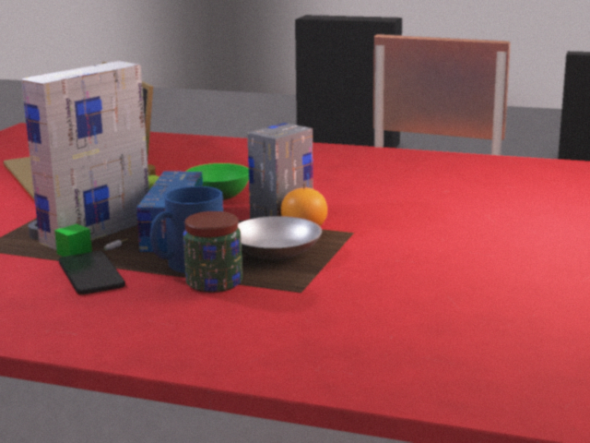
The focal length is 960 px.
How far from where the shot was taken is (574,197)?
5.855 ft

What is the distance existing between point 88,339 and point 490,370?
51.5 centimetres

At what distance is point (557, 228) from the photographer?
162.5 centimetres

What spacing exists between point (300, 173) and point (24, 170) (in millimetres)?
643

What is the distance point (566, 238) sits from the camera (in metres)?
1.578

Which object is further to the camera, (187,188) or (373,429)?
(187,188)

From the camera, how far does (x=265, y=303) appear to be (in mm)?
1353

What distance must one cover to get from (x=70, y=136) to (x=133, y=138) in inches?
5.13

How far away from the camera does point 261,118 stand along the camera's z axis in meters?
5.665

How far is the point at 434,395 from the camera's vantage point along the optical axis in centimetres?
110.2

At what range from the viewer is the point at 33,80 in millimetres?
1483

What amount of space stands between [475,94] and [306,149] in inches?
54.71

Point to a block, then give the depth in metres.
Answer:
(73, 240), 1.517 metres

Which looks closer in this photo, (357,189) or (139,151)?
(139,151)

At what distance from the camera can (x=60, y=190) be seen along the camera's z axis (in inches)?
60.22

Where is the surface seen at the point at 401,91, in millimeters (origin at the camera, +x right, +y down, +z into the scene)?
(333, -405, 3011)

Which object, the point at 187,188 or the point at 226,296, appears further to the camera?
the point at 187,188

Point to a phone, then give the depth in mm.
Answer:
(91, 272), 1447 mm

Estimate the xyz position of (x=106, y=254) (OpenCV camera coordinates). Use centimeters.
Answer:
(-30.2, 5.2, 154.2)
